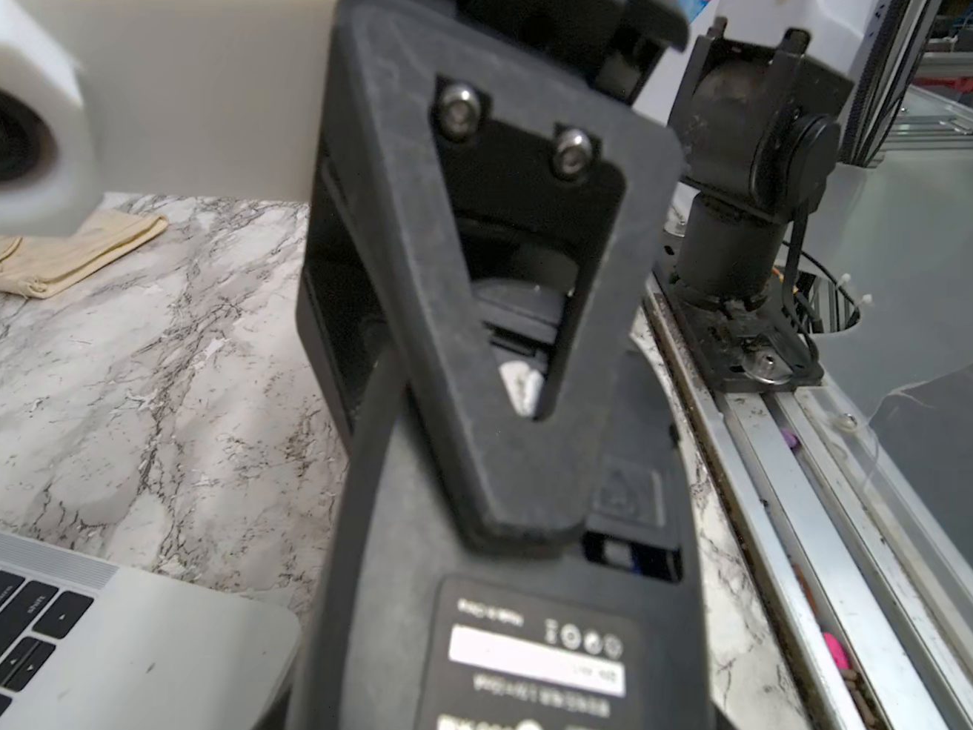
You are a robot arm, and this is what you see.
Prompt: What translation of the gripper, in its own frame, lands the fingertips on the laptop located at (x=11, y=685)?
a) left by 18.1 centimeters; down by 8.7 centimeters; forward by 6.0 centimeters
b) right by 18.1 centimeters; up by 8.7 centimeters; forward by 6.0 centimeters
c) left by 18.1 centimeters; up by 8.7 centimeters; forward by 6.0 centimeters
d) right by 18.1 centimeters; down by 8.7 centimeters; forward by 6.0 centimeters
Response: a

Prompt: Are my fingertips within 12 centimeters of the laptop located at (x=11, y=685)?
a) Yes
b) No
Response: b

